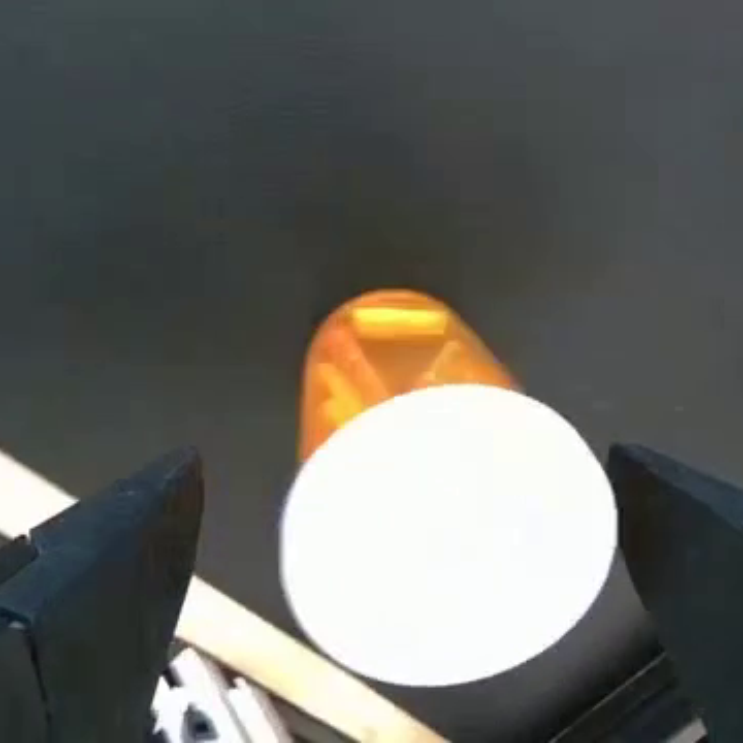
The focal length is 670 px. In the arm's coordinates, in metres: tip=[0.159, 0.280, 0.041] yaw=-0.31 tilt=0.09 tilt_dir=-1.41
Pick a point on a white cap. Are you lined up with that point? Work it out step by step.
White cap: pixel (448, 531)
Spot straight below the gripper: (425, 486)
Error right in the picture ~ 0.001 m
Error up in the picture ~ 0.000 m
Picture right, in the arm's axes = (cos(yaw), sin(yaw)) = (cos(-0.31), sin(-0.31)) = (0.952, -0.305)
Picture up, in the arm's axes = (-sin(yaw), cos(yaw)) = (0.305, 0.952)
Move = error right * picture right + error up * picture up = 0.001 * (0.952, -0.305) + 0.000 * (0.305, 0.952) = (0.001, 0.000) m
Goal = tip + move = (0.159, 0.280) + (0.001, 0.000) = (0.160, 0.280) m
Length of the move = sqrt(0.001**2 + 0.000**2) = 0.001 m
Lined up (within 0.02 m)? 0.001 < 0.02, so yes
